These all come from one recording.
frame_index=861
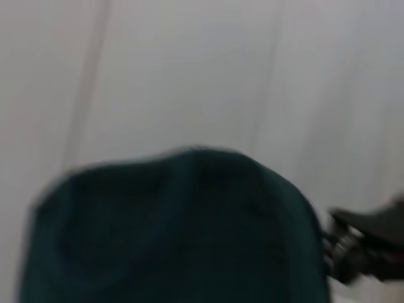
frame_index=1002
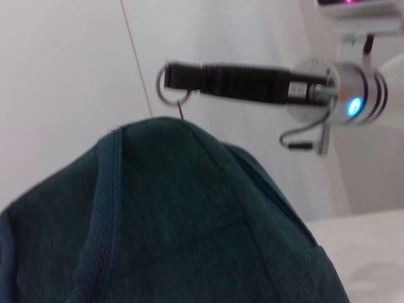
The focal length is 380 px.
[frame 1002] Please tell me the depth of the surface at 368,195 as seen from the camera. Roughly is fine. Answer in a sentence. It's 1.55 m away.
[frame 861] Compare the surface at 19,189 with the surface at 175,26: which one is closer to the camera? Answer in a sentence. The surface at 19,189 is closest.
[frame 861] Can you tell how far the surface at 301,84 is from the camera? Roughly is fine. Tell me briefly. Looks like 0.86 m.
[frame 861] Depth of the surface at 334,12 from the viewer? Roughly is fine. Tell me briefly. Somewhere near 0.94 m.
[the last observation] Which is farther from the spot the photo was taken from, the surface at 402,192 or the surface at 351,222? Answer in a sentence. The farther one is the surface at 402,192.
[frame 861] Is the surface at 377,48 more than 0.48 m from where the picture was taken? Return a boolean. true
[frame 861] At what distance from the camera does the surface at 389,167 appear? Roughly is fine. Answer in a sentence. Its depth is about 1.27 m.
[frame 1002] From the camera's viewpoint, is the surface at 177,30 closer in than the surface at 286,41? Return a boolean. true
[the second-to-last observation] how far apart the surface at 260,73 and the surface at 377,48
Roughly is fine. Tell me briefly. About 0.57 m apart.
